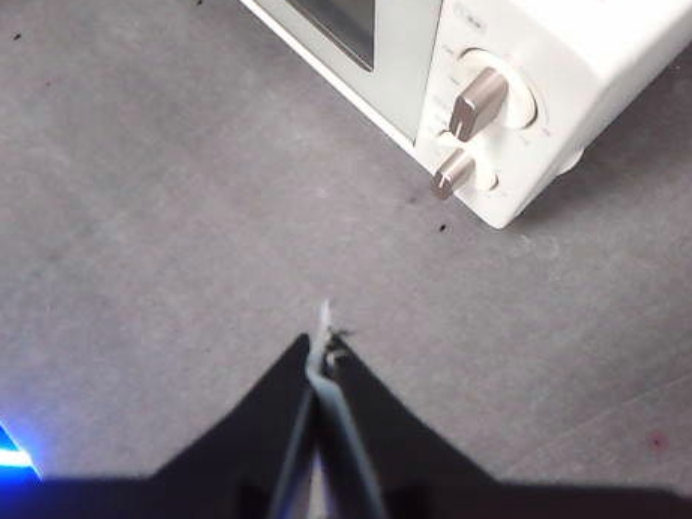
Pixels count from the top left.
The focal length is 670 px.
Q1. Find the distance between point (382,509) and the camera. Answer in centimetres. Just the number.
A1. 7.7

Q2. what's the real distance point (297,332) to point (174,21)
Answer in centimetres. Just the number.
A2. 21.5

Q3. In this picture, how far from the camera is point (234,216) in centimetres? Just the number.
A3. 39.5

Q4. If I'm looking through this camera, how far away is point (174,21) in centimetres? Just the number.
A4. 42.4

